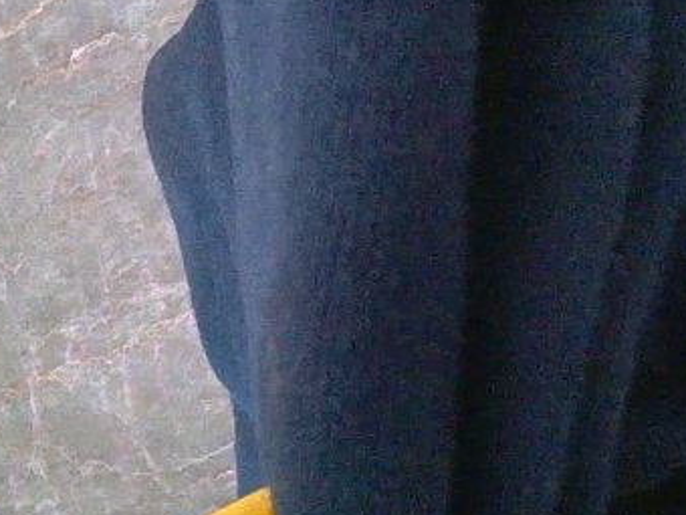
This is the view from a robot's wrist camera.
camera to the surface at [73, 312] distance pls
In cm, please. A rough figure will do. Answer: 40
Tell me the distance from the viewpoint to the surface at [214, 447]. In cm, please. A rough figure will do. Answer: 35
i need the depth for the surface at [19, 281]
In cm, please. A rough figure will do. Answer: 43
Need depth of the surface at [61, 378] from the camera. In cm, please. A rough figure will do. Answer: 41
So how far is the surface at [196, 374] from the surface at [73, 312] in cm? A rough figure will do. Answer: 9
distance from camera to the surface at [196, 374] in cm? A rough figure will do. Answer: 36
